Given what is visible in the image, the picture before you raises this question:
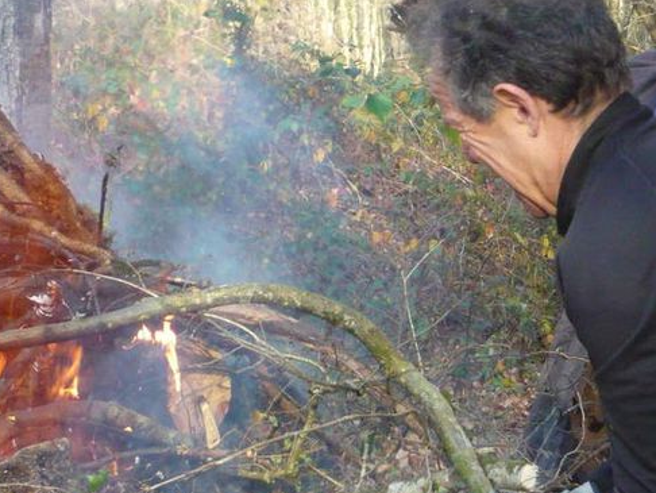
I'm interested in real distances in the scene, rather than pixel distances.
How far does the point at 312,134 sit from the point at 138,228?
1.55 metres

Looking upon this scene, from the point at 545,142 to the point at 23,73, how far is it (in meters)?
5.84

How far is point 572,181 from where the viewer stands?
5.84 ft

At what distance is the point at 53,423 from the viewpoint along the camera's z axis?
366cm

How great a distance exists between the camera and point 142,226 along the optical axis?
333 inches

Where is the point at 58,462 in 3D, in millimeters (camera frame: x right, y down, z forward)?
(-774, 626, 3225)

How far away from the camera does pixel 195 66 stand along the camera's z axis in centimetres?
960

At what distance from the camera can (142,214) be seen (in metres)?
8.63

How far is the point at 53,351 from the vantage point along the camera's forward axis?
3.94m

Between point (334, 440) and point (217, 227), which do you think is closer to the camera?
point (334, 440)

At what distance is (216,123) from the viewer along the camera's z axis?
9.00 metres

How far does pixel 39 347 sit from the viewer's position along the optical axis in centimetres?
389

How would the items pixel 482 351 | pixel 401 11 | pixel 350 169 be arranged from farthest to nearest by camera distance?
1. pixel 350 169
2. pixel 482 351
3. pixel 401 11

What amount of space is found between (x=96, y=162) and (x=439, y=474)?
6303mm

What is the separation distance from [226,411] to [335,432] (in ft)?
1.64

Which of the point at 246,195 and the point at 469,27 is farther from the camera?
the point at 246,195

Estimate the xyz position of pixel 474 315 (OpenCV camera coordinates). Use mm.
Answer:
(967, 455, 6943)

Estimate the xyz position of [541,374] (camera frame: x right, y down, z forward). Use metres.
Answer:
(0.88, 0.53, 4.30)

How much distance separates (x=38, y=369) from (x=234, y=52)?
5.66 meters

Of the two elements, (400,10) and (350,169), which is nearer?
(400,10)

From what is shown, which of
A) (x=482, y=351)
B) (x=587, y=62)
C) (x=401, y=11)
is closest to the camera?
(x=587, y=62)

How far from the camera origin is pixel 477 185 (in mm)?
6813

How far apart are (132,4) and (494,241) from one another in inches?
299
